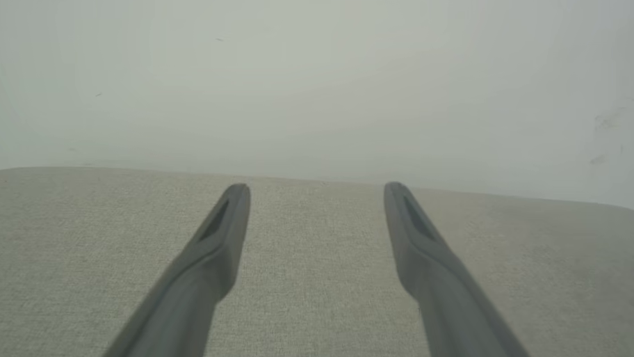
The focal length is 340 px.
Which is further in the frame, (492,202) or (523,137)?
(523,137)

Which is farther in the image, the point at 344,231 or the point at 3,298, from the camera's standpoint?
the point at 344,231

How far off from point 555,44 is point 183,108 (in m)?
0.720

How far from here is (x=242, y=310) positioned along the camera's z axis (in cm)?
26.8

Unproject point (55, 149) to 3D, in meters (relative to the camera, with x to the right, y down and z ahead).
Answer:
(-0.490, -0.055, 0.646)

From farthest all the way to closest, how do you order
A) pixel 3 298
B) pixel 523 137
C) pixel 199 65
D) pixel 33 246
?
1. pixel 523 137
2. pixel 199 65
3. pixel 33 246
4. pixel 3 298

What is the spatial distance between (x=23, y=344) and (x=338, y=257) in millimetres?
244

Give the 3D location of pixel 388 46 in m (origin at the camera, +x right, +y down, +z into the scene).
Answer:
(0.131, -0.238, 0.604)

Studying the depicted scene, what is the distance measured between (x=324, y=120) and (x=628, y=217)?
0.540 m

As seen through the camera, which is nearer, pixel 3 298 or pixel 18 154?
pixel 3 298

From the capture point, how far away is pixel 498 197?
0.528 metres

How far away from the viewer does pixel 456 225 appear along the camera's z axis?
42.3 cm

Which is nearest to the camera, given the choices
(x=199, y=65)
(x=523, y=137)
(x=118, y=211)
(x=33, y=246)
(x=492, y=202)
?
(x=33, y=246)

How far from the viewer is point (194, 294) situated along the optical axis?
7.2 centimetres

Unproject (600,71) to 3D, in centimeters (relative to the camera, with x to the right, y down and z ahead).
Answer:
(58.8, -22.2, 66.2)

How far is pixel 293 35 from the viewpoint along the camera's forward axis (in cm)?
58.0

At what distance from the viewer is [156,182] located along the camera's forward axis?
17.56 inches

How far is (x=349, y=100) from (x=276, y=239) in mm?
371

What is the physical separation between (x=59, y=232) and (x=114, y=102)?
1.182ft

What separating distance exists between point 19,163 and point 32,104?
0.132 metres

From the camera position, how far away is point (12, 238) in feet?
1.030

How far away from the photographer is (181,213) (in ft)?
1.240

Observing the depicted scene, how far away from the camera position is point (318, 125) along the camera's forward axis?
65.7 centimetres
